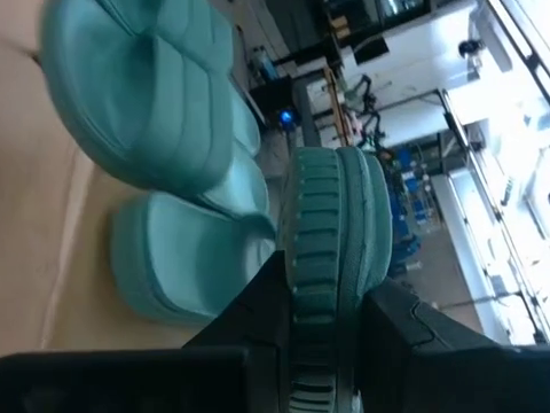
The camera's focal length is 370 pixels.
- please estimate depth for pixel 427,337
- 60 millimeters
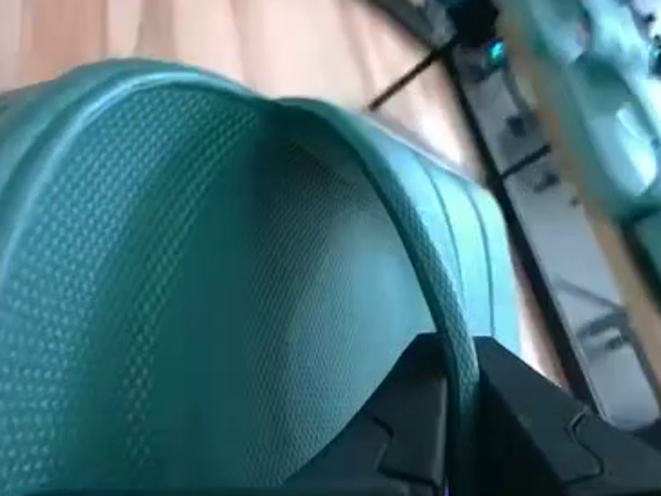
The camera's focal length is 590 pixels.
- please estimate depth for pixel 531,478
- 63 millimeters
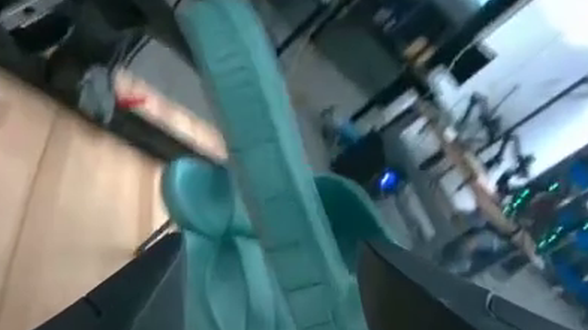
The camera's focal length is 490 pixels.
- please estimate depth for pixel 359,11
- 4779 millimeters
